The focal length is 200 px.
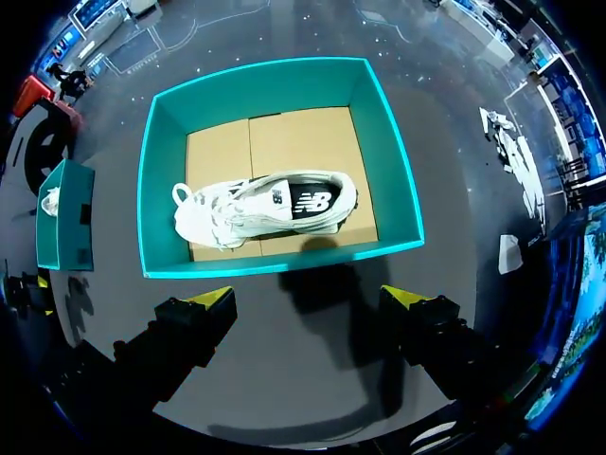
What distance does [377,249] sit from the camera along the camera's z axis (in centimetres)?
21.2

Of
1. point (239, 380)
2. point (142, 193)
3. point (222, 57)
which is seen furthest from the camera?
point (222, 57)

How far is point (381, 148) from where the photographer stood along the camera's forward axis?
11.08 inches

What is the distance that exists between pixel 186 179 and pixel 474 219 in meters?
0.665

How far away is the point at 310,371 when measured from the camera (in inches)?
12.49

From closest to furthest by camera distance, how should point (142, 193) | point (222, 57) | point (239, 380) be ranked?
point (142, 193)
point (239, 380)
point (222, 57)

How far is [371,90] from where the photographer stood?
26.0 centimetres

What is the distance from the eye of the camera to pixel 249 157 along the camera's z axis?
355 millimetres

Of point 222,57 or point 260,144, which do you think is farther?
point 222,57

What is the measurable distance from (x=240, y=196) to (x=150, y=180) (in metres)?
0.152

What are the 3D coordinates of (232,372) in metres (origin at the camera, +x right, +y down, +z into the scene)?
(-0.157, 0.322, 0.308)

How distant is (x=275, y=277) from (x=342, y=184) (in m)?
0.203

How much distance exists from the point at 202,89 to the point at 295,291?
38.7 cm

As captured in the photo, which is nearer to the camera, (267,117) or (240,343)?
(240,343)

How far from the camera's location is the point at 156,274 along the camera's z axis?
0.196m

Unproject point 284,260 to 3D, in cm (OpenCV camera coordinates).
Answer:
(-2.7, 5.0, 23.6)

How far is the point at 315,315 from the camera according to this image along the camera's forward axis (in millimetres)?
334

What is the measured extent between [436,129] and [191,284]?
655 mm

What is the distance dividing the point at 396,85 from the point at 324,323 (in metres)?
0.581

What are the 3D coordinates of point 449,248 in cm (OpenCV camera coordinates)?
(31.2, 6.7, 36.0)

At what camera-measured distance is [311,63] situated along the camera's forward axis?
248mm

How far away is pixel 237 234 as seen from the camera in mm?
268

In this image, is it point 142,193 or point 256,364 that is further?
point 256,364
